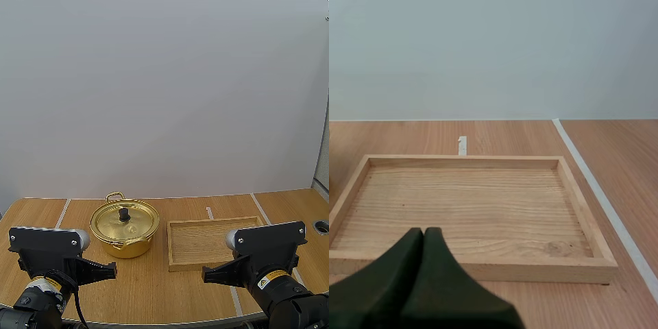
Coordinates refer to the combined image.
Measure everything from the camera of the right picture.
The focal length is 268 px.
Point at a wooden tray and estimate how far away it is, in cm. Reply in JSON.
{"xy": [460, 206], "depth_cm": 29.3}
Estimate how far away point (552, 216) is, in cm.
27.8
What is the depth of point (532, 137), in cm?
42.4
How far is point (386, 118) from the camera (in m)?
0.487
